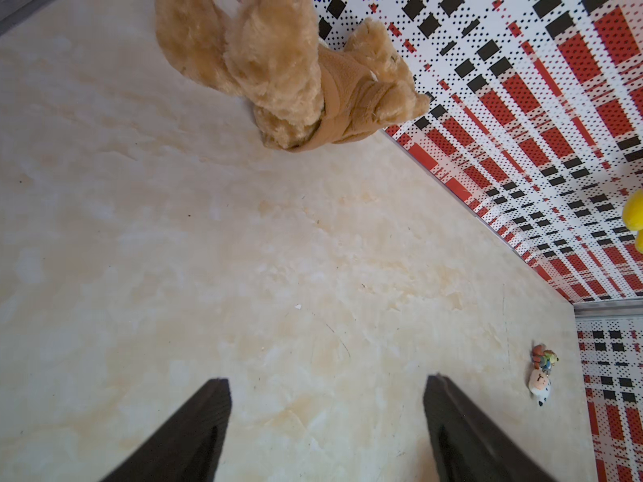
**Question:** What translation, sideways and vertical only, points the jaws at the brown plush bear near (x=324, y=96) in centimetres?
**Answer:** left by 0.1 / up by 8.4

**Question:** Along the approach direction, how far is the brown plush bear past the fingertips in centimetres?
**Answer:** 23.1

